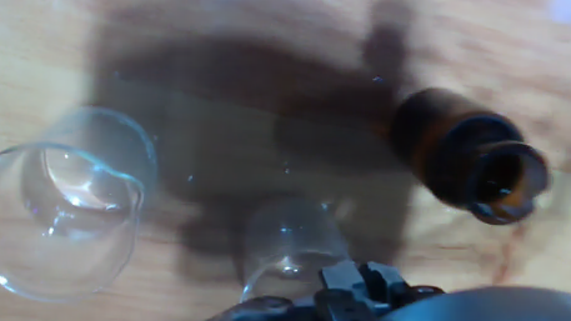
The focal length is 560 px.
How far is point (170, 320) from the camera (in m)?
0.40
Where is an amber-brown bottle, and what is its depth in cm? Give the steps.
Location: (465, 150)
Opposite edges: (445, 202), (490, 110)
Span in the image = sqrt((490 - 445)^2 + (202 - 110)^2) = 102 px
Physical span ≈ 5.3 cm
Depth = focal length * physical span / span in the image = 560 * 5.3 / 102 = 29.1 cm
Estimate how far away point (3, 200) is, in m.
0.36
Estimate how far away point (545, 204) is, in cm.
38.9
